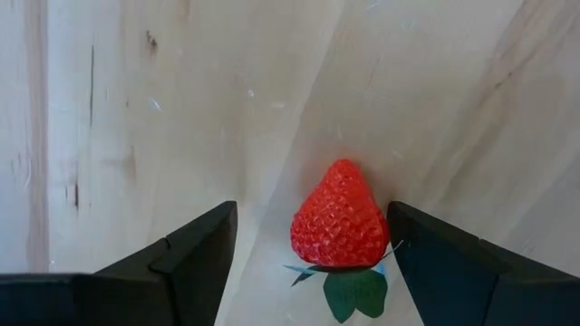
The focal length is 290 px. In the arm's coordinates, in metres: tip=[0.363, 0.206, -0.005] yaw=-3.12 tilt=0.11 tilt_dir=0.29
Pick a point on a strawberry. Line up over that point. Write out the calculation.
Strawberry: pixel (338, 217)
Spot straight below the gripper: (319, 216)
Error right in the image ≈ 0.006 m
Error up in the image ≈ 0.013 m
Image right, in the arm's axes = (cos(yaw), sin(yaw)) = (cos(-3.12), sin(-3.12)) = (-1.000, -0.022)
Image up, in the arm's axes = (-sin(yaw), cos(yaw)) = (0.022, -1.000)
Move = error right × image right + error up × image up = 0.006 × (-1.000, -0.022) + 0.013 × (0.022, -1.000) = (-0.006, -0.013) m
Goal = tip + move = (0.363, 0.206) + (-0.006, -0.013) = (0.357, 0.193) m
Distance to move = √((-0.006)² + (-0.013)²) = 0.014 m
Lined up before the move (within 0.02 m)? 0.014 < 0.02, so yes
